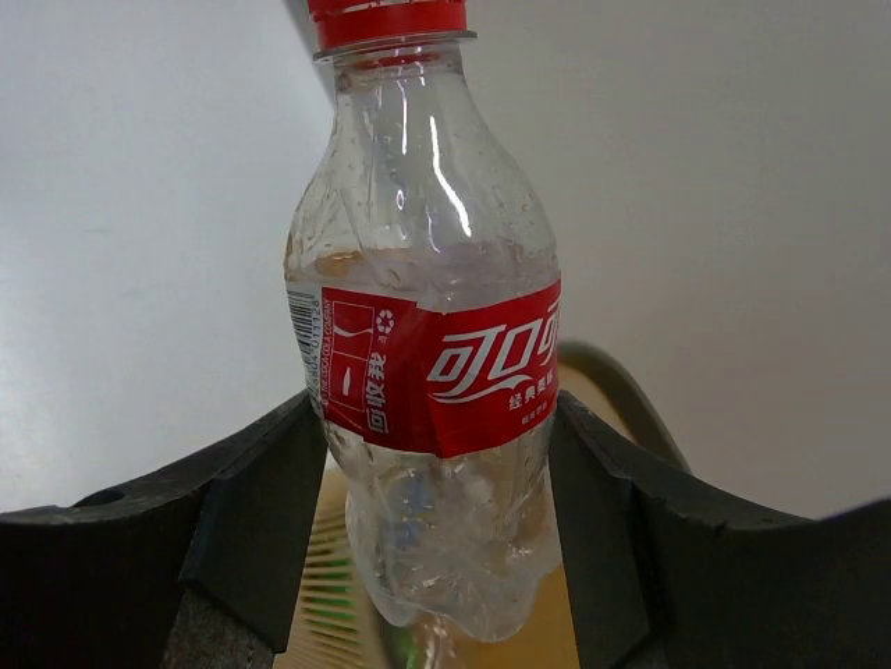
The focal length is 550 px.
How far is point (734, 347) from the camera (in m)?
0.50
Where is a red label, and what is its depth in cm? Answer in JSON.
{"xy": [415, 379], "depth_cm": 10.2}
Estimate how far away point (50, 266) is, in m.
0.46
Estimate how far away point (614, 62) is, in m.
0.52
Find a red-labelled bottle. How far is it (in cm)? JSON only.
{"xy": [422, 272], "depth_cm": 10.0}
